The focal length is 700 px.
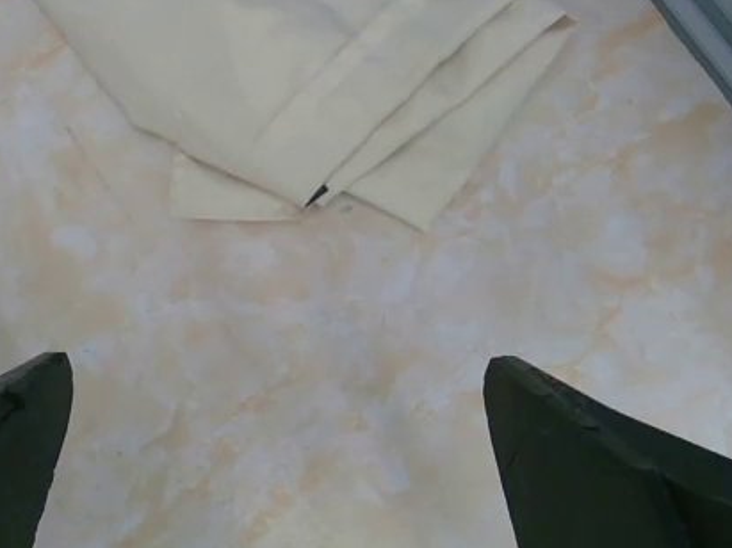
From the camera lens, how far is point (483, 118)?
1.006 ft

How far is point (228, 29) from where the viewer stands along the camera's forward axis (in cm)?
30.3

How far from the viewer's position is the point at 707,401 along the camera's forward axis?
29.7cm

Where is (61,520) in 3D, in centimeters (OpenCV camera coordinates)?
(-13.9, 11.2, 30.4)

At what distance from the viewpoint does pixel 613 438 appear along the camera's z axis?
101 millimetres

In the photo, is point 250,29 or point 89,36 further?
point 89,36

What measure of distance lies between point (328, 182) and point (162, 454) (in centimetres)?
14.3

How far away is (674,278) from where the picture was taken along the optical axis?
0.31m

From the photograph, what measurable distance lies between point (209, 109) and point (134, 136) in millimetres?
61

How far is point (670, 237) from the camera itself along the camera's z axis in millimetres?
312

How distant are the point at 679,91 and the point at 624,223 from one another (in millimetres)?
67

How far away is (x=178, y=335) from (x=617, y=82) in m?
0.23

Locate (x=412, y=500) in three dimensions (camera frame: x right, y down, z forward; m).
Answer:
(0.019, 0.095, 0.296)

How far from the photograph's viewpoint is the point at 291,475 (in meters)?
0.30

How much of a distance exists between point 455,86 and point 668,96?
102 millimetres

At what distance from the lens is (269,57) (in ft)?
0.99

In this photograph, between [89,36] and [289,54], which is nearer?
[289,54]

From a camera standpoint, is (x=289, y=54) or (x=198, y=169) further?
(x=198, y=169)

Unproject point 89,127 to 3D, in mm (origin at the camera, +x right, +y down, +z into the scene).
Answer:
(-142, -76, 346)

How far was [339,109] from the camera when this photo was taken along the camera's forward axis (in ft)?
0.97

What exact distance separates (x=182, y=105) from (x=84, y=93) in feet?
0.26
